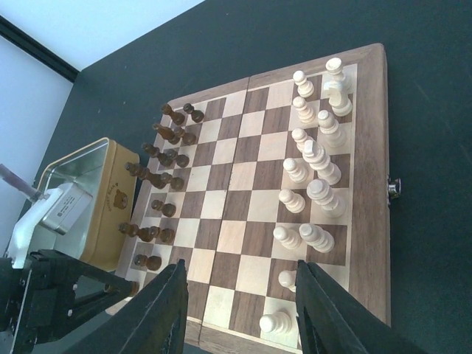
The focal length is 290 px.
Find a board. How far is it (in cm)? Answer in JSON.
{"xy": [230, 209], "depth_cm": 28.3}
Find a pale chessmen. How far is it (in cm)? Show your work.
Location: (333, 206)
Edge pixels: (319, 205), (333, 191)
Size in the image = sqrt((333 - 319)^2 + (205 - 191)^2) = 20 px
Real size ≈ 1.4 cm
Depth = focal length * real size / size in the image = 290 * 1.4 / 20 = 20.3 cm
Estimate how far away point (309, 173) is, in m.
0.253
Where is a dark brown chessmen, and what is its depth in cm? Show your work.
Location: (197, 116)
Edge pixels: (185, 104), (201, 120)
Size in the image = sqrt((201 - 185)^2 + (120 - 104)^2) = 23 px
Real size ≈ 2.8 cm
Depth = focal length * real size / size in the image = 290 * 2.8 / 23 = 35.3 cm
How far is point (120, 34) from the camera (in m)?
0.688
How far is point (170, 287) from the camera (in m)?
0.074
